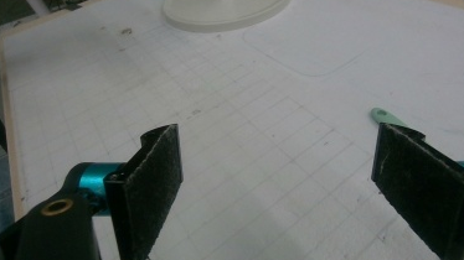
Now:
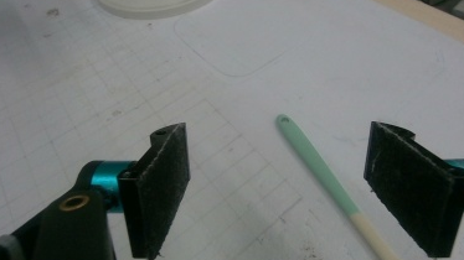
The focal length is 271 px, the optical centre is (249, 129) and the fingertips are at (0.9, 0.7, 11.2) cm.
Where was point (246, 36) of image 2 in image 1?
[318, 41]
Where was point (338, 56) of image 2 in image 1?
[422, 54]
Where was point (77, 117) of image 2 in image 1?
[157, 116]
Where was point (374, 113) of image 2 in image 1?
out of view
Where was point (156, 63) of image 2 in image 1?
[231, 67]
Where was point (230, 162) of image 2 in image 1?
[328, 156]
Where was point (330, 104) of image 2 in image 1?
[427, 98]
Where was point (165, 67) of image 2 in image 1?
[240, 70]
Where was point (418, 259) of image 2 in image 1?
out of view
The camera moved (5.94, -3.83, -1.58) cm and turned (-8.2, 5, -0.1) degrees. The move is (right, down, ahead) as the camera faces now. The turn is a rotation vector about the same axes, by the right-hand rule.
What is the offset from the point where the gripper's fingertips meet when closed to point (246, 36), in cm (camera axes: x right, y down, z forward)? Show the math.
Same point in image 1: (318, 41)
Lens distortion: small
With the camera's turn undone = (318, 41) rotated by (8.2, -5, 0.1) degrees = (297, -2)
Parallax in x = 297 - 246 = 51 px
Pixels from centre = 297 - 249 = 48 px
Depth = (focal length × move right - pixels from centre × move ahead) / parallax = (271 × 5.94 - 48 × (-1.58)) / 51 = (1609.74 - (-75.84)) / 51 = 1685.58 / 51 = 33.1 cm
Right of the camera = (x - centre x) × depth / focal length = (246 - 249) × 33.1 / 271 = -0.4 cm
Down from the camera = (y - centre y) × depth / focal length = (36 - 129) × 33.1 / 271 = -11.4 cm
From the fingertips = (right, down, depth) - fingertips = (-0.4, -11.4, 33.1) - (0.9, 0.7, 11.2) = (-1.3, -12.1, 21.9) cm
If I closed now, would that point be between the fingertips? no
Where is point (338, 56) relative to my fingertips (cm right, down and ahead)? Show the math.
Same point in image 1: (422, 54)
Lens distortion: small
With the camera's turn undone = (422, 54) rotated by (8.2, -5, 0.1) degrees = (398, 16)
Parallax in x = 398 - 338 = 60 px
Pixels from centre = 398 - 249 = 149 px
Depth = (focal length × move right - pixels from centre × move ahead) / parallax = (271 × 5.94 - 149 × (-1.58)) / 60 = (1609.74 - (-235.42)) / 60 = 1845.16 / 60 = 30.8 cm
Right of the camera = (x - centre x) × depth / focal length = (338 - 249) × 30.8 / 271 = 10.1 cm
Down from the camera = (y - centre y) × depth / focal length = (56 - 129) × 30.8 / 271 = -8.3 cm
From the fingertips = (right, down, depth) - fingertips = (10.1, -8.3, 30.8) - (0.9, 0.7, 11.2) = (9.2, -9.0, 19.6) cm
If I closed now, would that point be between the fingertips? no
